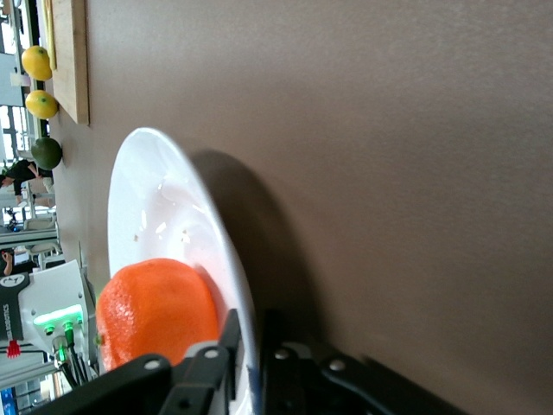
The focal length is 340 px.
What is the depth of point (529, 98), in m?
0.072
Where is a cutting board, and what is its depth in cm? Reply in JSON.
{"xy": [70, 75], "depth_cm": 50.3}
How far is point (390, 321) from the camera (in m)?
0.105
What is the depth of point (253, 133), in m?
0.154
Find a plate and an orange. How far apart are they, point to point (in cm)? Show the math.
Plate: pixel (162, 211), depth ≈ 22.4 cm
Orange: pixel (154, 307), depth ≈ 16.2 cm
Offset in the image plane ≈ 5.0 cm
Depth offset = 22.4 − 16.2 = 6.2 cm
Distance = √(offset in the image plane² + depth offset²) = √(5.0² + 6.2²) = 8.0 cm
